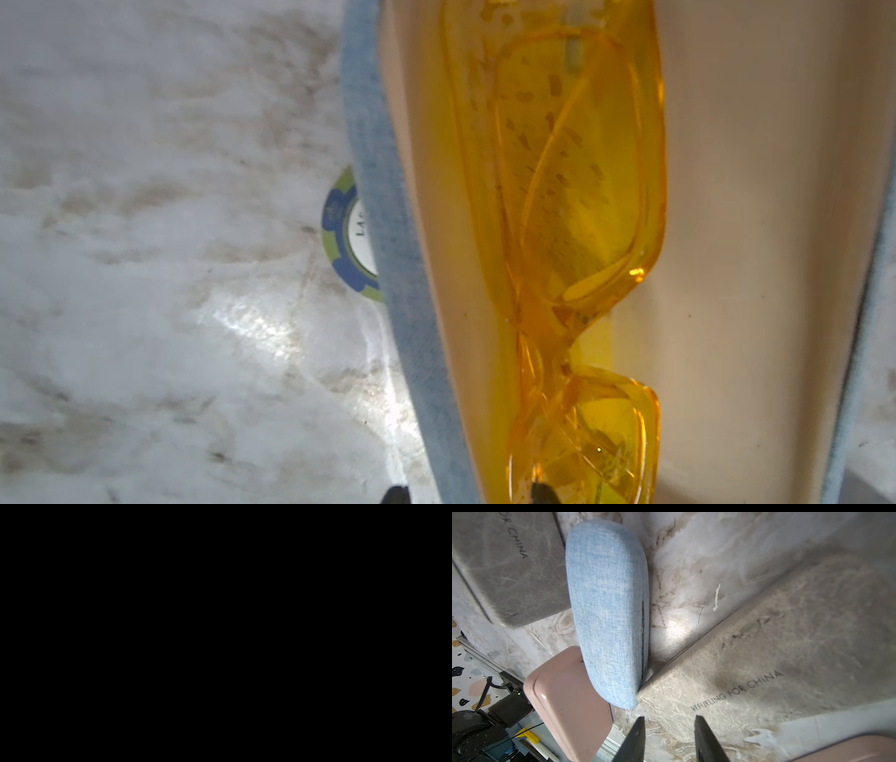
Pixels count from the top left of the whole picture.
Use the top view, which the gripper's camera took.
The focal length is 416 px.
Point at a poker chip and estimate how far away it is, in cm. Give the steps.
Position in the image: (345, 237)
Edge pixels: (333, 184), (357, 292)
Size in the image = sqrt((357 - 333)^2 + (292 - 184)^2) = 111 px
True size: about 2.9 cm
Distance from the camera = focal length * true size / size in the image = 416 * 2.9 / 111 = 10.9 cm
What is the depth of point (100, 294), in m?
0.118
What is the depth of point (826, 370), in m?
0.087
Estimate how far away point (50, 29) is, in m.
0.096
